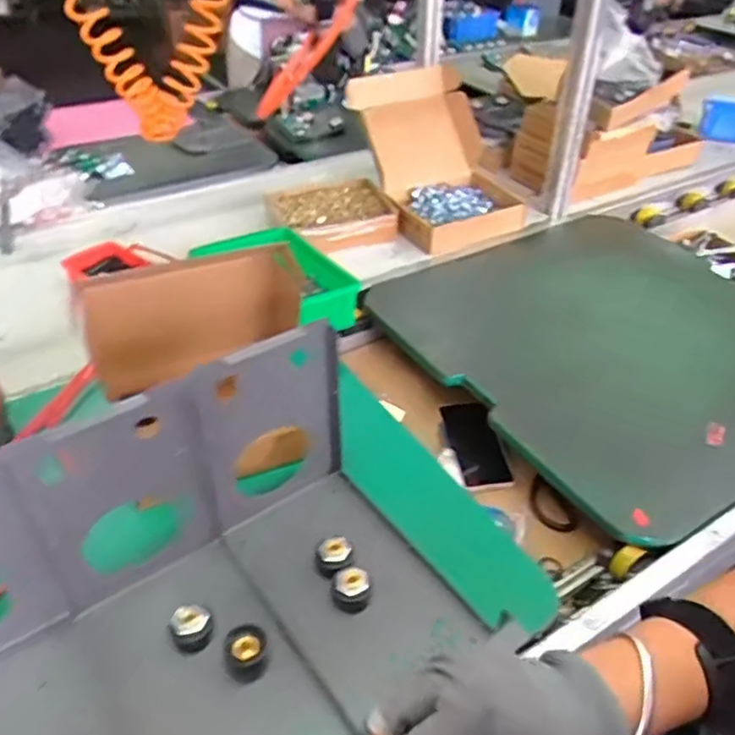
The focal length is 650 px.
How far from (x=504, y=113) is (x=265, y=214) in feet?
1.86

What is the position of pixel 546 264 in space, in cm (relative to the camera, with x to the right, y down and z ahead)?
(34.0, -19.6, 122.7)

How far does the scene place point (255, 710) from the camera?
0.54 metres

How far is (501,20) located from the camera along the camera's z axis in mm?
2190

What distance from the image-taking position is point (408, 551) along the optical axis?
660 millimetres

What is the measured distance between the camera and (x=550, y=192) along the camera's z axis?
4.157 ft

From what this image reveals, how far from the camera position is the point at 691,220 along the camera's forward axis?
1.46m

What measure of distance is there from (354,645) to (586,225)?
985 millimetres

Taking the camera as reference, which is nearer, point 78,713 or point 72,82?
point 78,713

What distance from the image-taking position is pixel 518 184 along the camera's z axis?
1.39m

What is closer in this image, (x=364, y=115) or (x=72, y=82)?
(x=364, y=115)

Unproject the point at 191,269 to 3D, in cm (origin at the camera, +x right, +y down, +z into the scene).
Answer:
(-18.1, -10.1, 66.9)

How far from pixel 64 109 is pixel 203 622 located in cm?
133.3

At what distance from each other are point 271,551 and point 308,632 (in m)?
0.10

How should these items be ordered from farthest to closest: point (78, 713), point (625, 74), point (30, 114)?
point (30, 114), point (625, 74), point (78, 713)

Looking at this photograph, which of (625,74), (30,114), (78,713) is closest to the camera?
(78,713)

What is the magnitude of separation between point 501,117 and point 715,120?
0.83 meters

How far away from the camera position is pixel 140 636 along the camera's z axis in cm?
58.9

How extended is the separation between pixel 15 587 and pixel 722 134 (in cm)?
200.6

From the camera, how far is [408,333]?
132.8 centimetres

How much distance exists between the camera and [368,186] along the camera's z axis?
1.22m

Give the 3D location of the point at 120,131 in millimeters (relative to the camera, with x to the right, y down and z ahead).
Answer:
(-567, -542, 1494)

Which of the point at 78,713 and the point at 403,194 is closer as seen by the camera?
the point at 78,713
